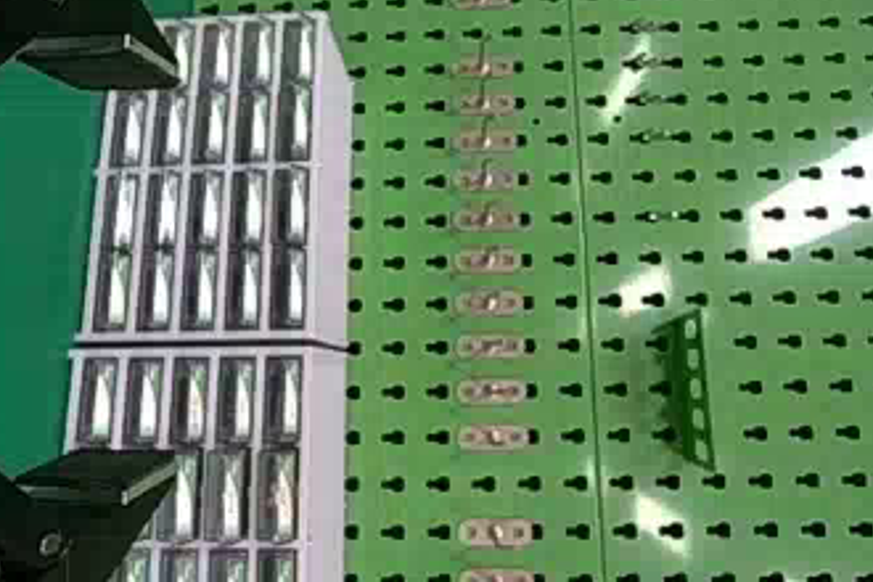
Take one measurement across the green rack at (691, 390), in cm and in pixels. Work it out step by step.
Real size: about 15.4 cm
Opposite edges: (679, 317), (691, 462)
Size in pixels = sqrt((691 - 679)^2 + (462 - 317)^2) = 145 px
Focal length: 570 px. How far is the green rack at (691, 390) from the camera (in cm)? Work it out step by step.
Depth = focal length * real size / size in pixels = 570 * 15.4 / 145 = 60.5 cm
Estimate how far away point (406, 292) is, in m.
0.669
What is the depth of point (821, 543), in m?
0.596
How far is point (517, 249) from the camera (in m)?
0.673
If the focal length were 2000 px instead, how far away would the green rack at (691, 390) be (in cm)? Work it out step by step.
Depth = focal length * real size / size in pixels = 2000 * 15.4 / 145 = 212.4 cm
